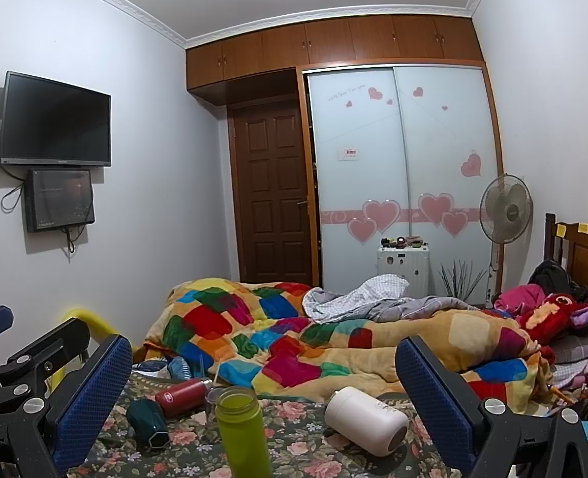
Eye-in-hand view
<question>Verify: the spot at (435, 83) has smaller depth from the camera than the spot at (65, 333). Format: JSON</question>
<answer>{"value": false}</answer>
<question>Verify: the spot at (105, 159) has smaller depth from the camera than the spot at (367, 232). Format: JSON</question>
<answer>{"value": true}</answer>
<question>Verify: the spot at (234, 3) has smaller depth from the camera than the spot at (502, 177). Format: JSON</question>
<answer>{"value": false}</answer>
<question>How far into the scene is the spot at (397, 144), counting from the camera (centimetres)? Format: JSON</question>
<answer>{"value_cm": 220}</answer>
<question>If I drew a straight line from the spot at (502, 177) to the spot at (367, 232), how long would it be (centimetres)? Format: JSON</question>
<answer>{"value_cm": 109}</answer>
